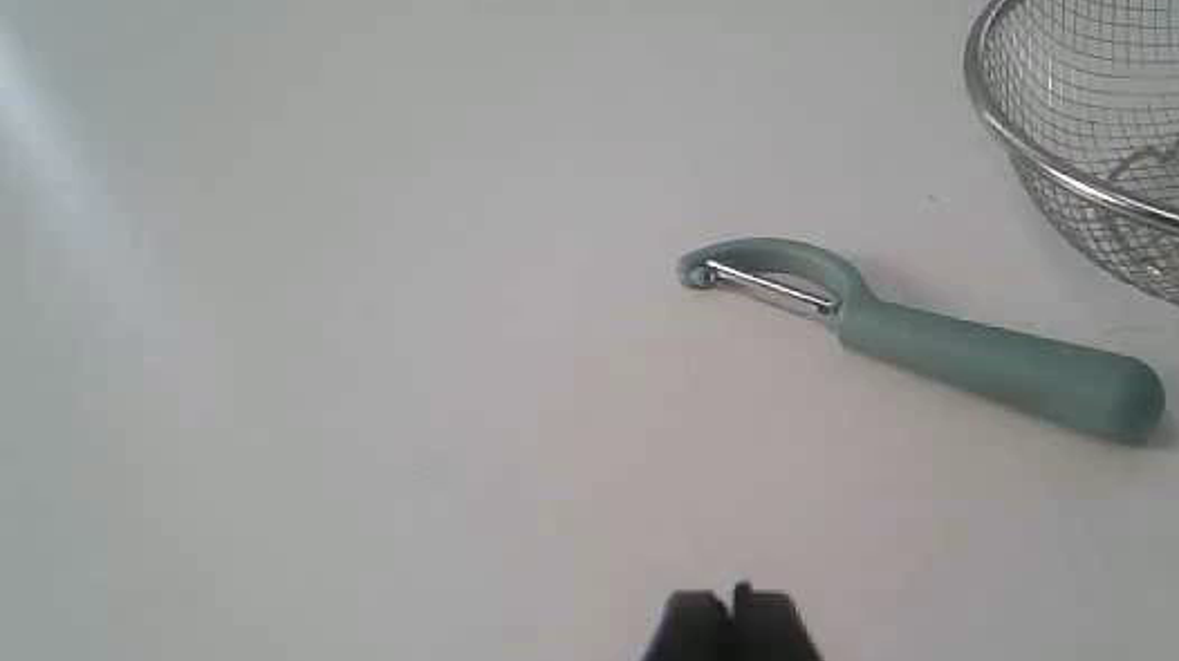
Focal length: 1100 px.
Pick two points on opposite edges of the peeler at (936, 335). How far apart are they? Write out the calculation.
True size ≈ 16.4 cm
Opposite edges: (695, 251), (1164, 416)
Apparent size = √((1164 − 695)² + (416 − 251)²) = 497 px
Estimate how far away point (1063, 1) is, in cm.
43.8
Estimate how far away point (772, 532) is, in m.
0.296
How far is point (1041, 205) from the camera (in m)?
0.392
